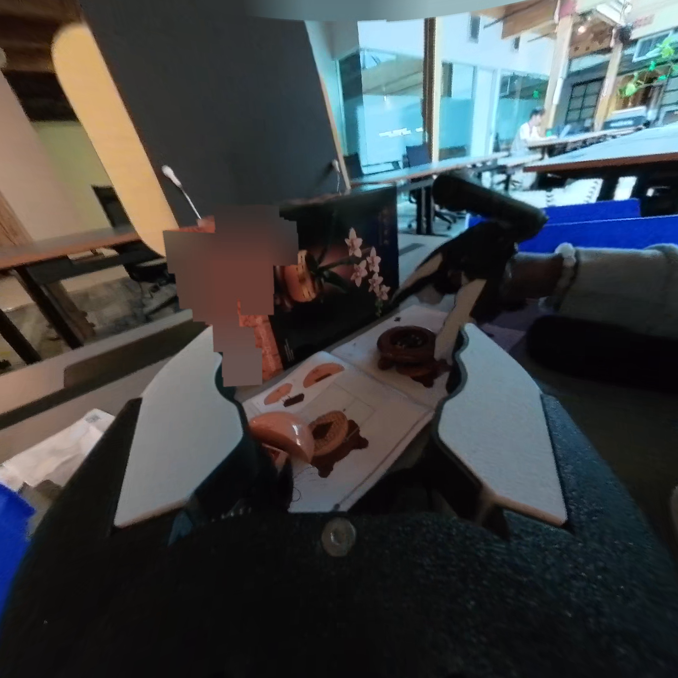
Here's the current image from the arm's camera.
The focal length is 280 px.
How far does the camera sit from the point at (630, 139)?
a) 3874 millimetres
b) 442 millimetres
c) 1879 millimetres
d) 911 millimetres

c

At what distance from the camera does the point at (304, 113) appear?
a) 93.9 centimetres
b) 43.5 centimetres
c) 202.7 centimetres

b

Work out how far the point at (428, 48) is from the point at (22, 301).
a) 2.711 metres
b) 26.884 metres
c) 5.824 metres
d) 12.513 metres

c

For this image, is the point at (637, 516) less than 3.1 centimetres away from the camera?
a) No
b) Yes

a

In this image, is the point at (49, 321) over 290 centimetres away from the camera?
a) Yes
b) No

b

